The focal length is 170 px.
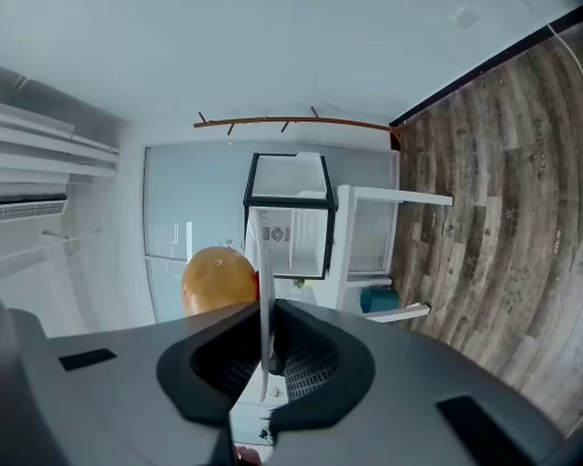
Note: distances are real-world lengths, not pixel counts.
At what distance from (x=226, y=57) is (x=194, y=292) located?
42.84 inches

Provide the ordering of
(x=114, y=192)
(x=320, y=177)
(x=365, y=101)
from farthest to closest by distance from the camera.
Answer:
1. (x=114, y=192)
2. (x=365, y=101)
3. (x=320, y=177)

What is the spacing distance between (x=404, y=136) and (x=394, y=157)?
208mm

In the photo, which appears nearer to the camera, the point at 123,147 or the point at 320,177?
the point at 320,177

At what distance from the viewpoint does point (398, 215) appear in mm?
1403

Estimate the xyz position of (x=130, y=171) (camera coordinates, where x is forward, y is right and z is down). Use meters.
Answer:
(1.170, -1.518, -0.554)

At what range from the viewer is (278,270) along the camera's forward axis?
97.8 centimetres

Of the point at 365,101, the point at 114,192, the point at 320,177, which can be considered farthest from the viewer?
the point at 114,192

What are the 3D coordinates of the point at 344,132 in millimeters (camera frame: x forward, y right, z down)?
(1257, 451, -806)

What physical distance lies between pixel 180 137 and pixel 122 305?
2.055 m

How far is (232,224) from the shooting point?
4.521ft

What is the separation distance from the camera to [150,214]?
129.4cm

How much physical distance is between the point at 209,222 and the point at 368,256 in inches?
56.01

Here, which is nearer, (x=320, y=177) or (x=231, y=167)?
(x=320, y=177)

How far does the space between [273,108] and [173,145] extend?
922 mm

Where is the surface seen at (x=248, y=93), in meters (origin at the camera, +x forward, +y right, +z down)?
(0.954, -0.281, -0.964)

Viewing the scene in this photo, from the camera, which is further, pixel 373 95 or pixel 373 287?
pixel 373 287

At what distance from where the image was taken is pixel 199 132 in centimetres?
116.9

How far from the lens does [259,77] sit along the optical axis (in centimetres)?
79.3

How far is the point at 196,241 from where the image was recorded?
138.3 centimetres

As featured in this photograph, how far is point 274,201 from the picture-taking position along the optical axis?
81.8cm

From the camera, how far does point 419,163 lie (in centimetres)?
111.0
